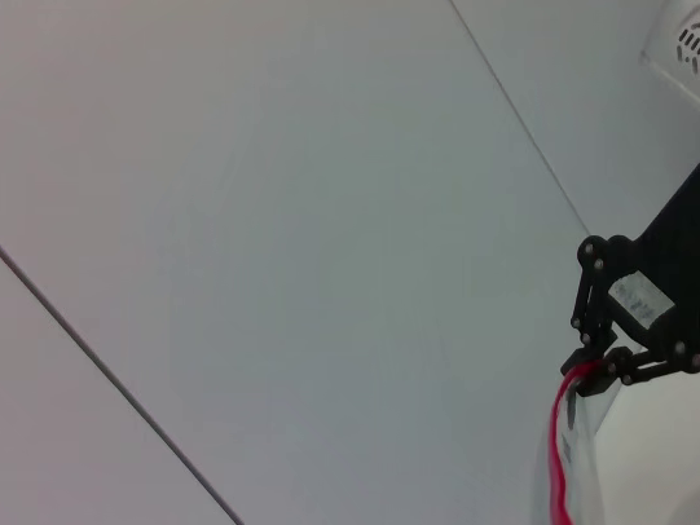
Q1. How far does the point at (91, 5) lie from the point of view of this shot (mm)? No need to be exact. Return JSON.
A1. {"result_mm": 430}

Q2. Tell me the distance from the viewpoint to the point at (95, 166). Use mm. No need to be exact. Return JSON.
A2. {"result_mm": 421}

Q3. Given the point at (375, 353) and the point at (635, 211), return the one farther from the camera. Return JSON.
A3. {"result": "point at (635, 211)"}

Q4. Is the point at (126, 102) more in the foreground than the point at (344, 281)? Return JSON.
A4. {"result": true}

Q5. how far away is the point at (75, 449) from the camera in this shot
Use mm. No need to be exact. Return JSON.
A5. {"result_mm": 396}

